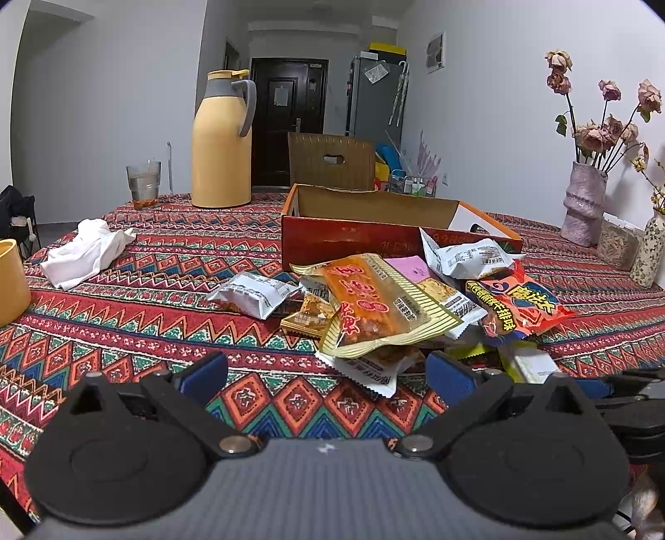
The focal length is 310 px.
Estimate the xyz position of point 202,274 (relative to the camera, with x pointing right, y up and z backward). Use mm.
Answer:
(-150, 4, -350)

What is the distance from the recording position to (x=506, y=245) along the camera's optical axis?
36.1 centimetres

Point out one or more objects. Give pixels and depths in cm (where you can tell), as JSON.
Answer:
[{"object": "yellow cup", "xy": [11, 283]}, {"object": "glass", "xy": [144, 181]}, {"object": "red packet", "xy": [515, 308], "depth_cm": 22.6}, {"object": "yellow thermos jug", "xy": [220, 141], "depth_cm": 56.9}, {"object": "open red cardboard box", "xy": [353, 241], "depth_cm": 35.3}, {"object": "jar", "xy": [619, 245]}]

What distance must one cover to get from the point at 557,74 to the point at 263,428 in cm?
93.7

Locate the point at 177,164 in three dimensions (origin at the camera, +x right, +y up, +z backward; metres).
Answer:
(-1.374, 1.028, -2.470)

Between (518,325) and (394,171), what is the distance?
2.597 metres

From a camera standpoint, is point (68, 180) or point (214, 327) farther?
point (68, 180)

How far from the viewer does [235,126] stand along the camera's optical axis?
56.3 centimetres

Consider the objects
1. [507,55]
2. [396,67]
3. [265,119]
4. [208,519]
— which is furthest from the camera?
[265,119]

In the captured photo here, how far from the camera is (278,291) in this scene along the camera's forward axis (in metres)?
0.284

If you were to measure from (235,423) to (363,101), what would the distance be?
125.50 inches

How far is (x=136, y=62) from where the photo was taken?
6.387 ft

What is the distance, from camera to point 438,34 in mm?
1777

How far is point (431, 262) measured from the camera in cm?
29.2

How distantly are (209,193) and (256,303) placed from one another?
444 mm

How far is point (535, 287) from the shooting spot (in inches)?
9.79

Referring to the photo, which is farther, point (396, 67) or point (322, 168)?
point (396, 67)

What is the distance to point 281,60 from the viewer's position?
12.688 feet
